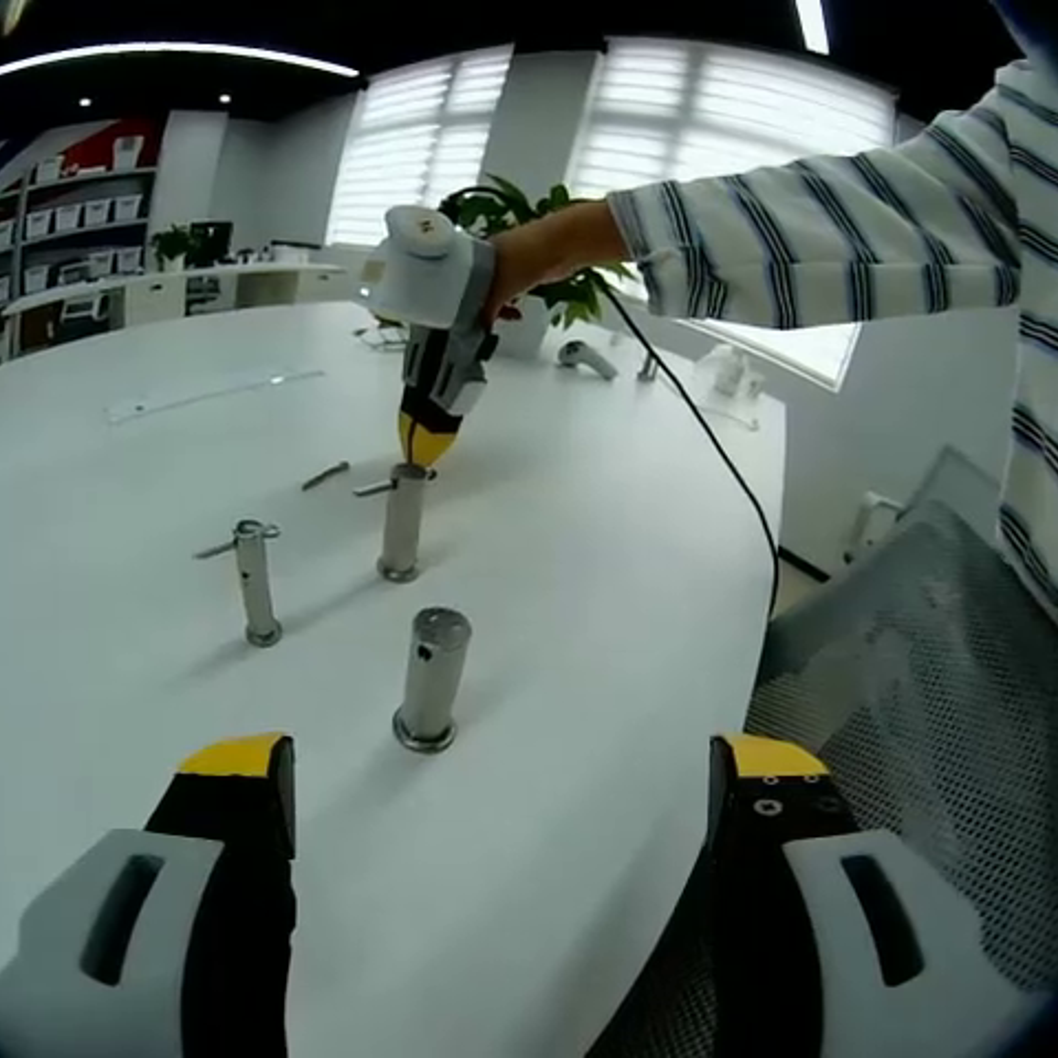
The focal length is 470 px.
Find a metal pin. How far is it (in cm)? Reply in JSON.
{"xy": [426, 728], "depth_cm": 17.4}
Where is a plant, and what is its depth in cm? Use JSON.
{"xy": [486, 210], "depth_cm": 70.4}
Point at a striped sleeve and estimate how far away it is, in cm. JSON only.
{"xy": [794, 230], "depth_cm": 18.4}
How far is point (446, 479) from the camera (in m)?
0.377
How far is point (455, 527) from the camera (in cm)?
32.0
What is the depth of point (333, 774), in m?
0.158
